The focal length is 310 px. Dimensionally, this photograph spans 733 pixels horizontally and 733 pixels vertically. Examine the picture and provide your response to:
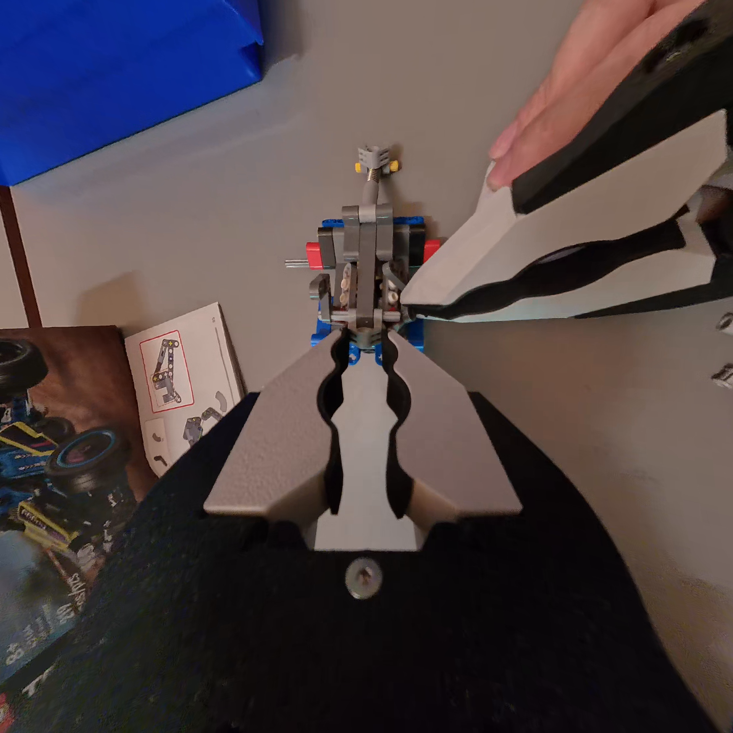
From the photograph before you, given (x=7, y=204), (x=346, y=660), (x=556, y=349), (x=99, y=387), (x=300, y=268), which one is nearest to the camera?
(x=346, y=660)

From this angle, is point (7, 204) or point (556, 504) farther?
point (7, 204)

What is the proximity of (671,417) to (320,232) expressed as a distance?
0.200 m

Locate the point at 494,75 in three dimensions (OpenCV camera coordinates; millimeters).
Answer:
(64, -145, 153)

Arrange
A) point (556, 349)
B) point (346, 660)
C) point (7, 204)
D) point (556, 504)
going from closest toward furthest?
1. point (346, 660)
2. point (556, 504)
3. point (556, 349)
4. point (7, 204)

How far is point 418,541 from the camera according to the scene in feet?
0.621

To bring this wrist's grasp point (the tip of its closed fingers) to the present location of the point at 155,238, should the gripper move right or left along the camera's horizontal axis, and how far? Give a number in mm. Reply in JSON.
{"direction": "left", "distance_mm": 159}

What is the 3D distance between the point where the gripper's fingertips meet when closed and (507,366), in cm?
8.3

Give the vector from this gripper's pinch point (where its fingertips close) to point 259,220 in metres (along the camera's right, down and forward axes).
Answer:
(-0.071, -0.083, 0.052)

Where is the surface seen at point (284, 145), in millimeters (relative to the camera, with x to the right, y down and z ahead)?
(-51, -138, 192)

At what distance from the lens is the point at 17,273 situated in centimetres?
28.7

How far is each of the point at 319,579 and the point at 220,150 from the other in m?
0.253

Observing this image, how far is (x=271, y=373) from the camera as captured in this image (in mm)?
221

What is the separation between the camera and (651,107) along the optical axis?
0.209 feet

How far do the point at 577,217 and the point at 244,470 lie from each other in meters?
0.112

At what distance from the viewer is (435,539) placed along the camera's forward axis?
2.29 inches

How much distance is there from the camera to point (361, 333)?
0.489ft

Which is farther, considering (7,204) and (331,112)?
(7,204)

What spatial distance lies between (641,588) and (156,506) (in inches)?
9.45

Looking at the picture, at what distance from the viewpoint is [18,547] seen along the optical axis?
0.177 metres

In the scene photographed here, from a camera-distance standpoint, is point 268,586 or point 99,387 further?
point 99,387

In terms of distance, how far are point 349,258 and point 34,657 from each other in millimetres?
285

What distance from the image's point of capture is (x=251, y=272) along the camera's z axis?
213mm

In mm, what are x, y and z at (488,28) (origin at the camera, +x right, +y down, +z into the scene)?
(60, -166, 151)

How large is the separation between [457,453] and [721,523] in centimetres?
18.2

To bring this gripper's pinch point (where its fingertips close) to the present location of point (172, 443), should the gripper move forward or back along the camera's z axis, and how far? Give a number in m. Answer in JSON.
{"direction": "forward", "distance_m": 0.092}

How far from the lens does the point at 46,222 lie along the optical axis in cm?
26.5
